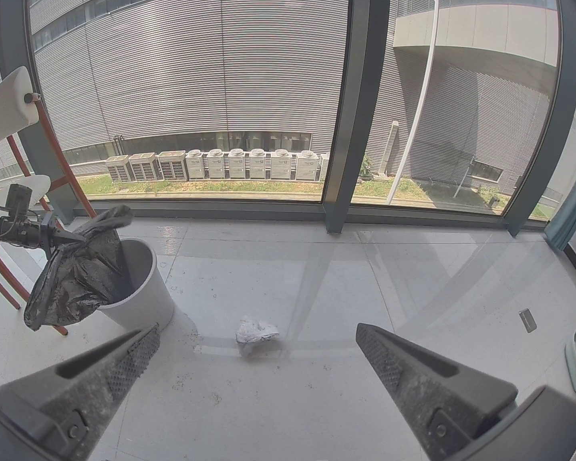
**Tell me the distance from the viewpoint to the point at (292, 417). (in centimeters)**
42.5

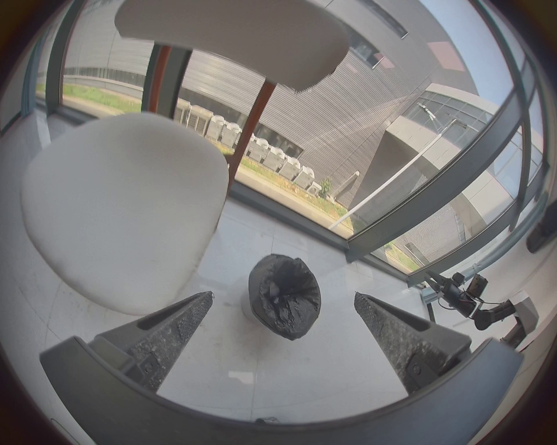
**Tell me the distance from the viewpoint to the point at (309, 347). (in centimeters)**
57.9

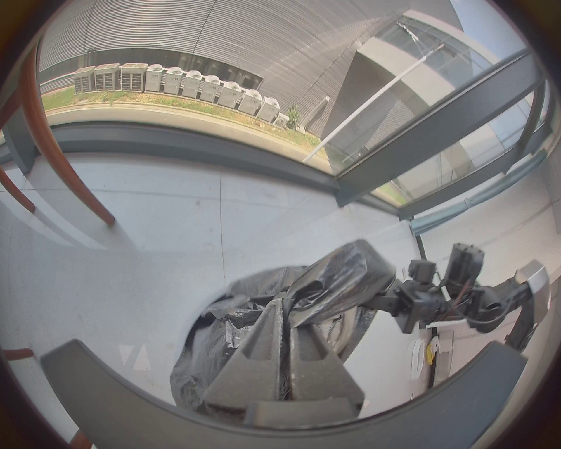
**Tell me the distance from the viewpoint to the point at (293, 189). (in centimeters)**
68.3

